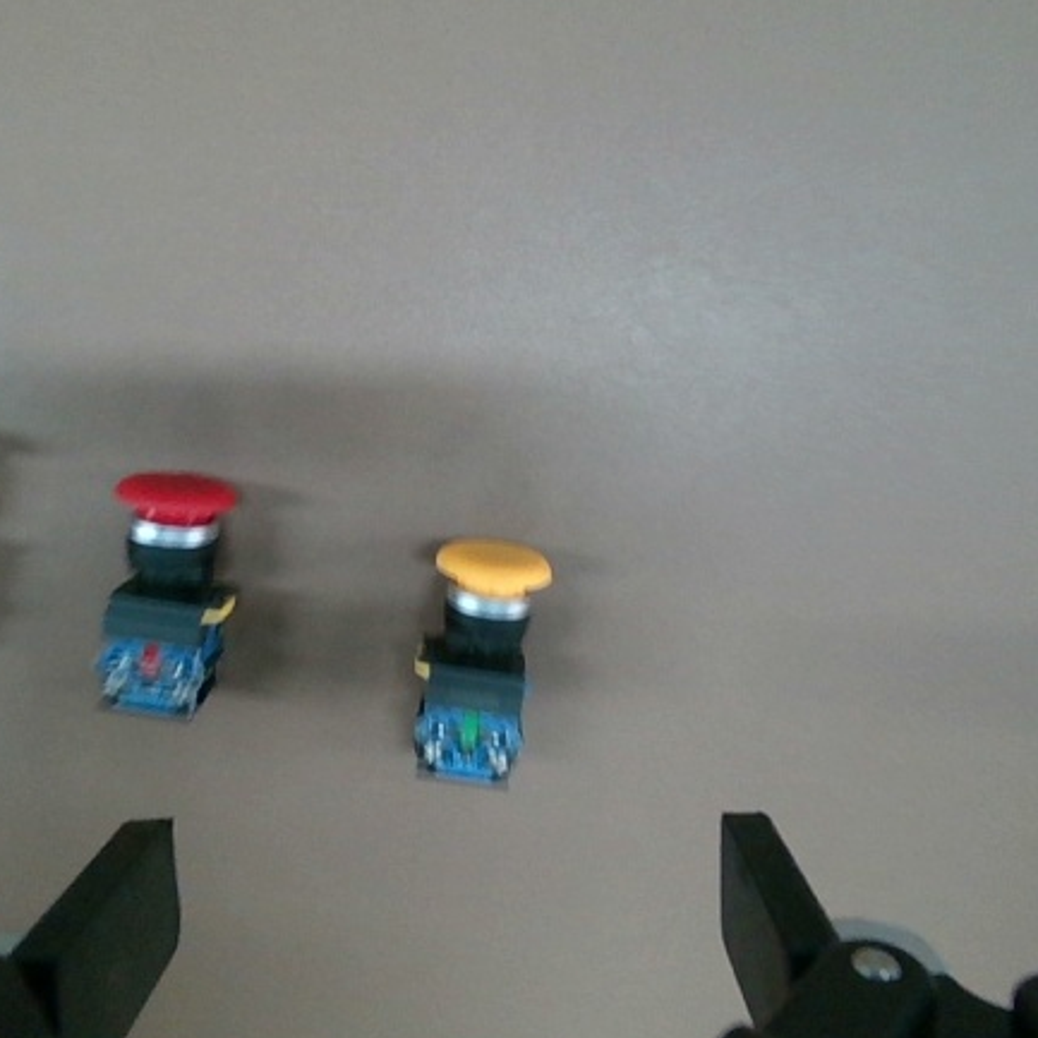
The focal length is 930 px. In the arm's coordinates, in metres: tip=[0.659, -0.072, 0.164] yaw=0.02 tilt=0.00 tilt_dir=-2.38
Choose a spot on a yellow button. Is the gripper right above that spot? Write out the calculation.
Yellow button: pixel (495, 569)
Spot straight below the gripper: (474, 620)
Gap right in the picture ≈ 0.006 m
Gap up in the picture ≈ 0.017 m
Picture right, in the arm's axes = (cos(yaw), sin(yaw)) = (cos(0.02), sin(0.02)) = (1.000, 0.020)
Picture up, in the arm's axes = (-sin(yaw), cos(yaw)) = (-0.020, 1.000)
Move = gap right · picture right + gap up · picture up = 0.006 · (1.000, 0.020) + 0.017 · (-0.020, 1.000) = (0.006, 0.017) m
Target = tip + move = (0.659, -0.072) + (0.006, 0.017) = (0.665, -0.055) m
Length of the move = √(0.006² + 0.017²) = 0.018 m
Lined up (within 0.02 m)? 0.018 < 0.02, so yes
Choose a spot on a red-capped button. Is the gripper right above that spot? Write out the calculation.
Red-capped button: pixel (164, 497)
Spot straight below the gripper: (474, 620)
Gap right in the picture ≈ -0.101 m
Gap up in the picture ≈ 0.043 m
Picture right, in the arm's axes = (cos(yaw), sin(yaw)) = (cos(0.02), sin(0.02)) = (1.000, 0.020)
Picture up, in the arm's axes = (-sin(yaw), cos(yaw)) = (-0.020, 1.000)
Move = gap right · picture right + gap up · picture up = -0.101 · (1.000, 0.020) + 0.043 · (-0.020, 1.000) = (-0.102, 0.041) m
Target = tip + move = (0.659, -0.072) + (-0.102, 0.041) = (0.557, -0.031) m
Length of the move = √((-0.102)² + 0.041²) = 0.110 m
Lined up (within 0.02 m)? 0.110 ≥ 0.02, so no
